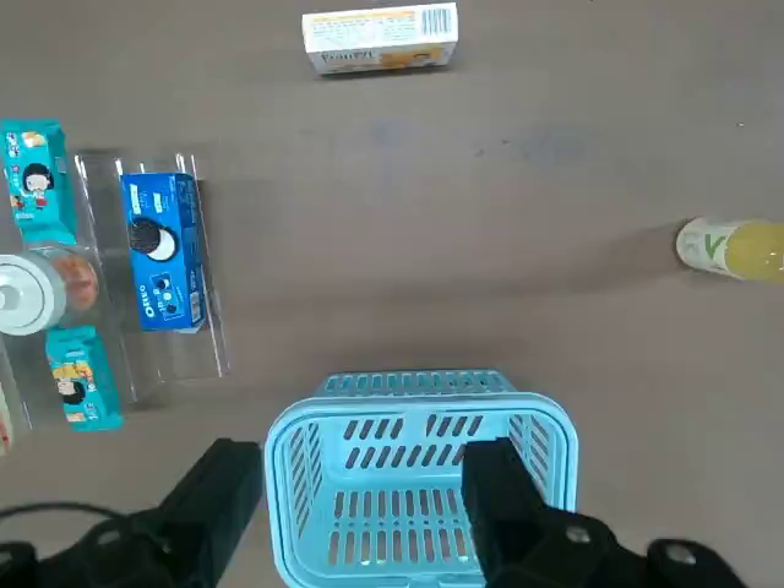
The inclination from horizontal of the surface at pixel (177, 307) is 2°.
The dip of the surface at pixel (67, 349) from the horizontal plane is 4°.
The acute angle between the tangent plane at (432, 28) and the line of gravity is 87°.
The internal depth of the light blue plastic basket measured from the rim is 180mm.
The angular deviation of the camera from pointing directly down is 11°.
